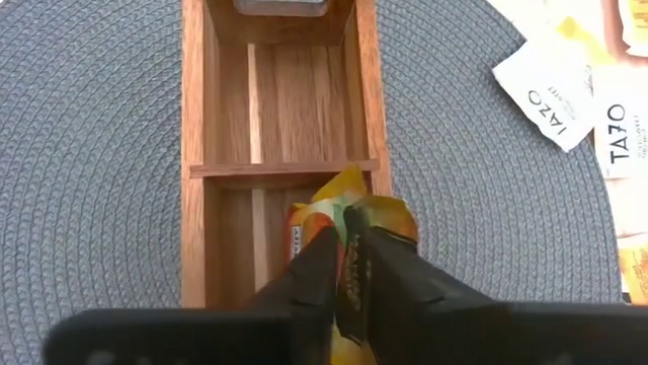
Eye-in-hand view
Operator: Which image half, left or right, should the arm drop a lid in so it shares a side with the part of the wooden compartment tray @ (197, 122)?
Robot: left
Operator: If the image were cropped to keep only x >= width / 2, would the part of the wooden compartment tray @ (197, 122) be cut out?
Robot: yes
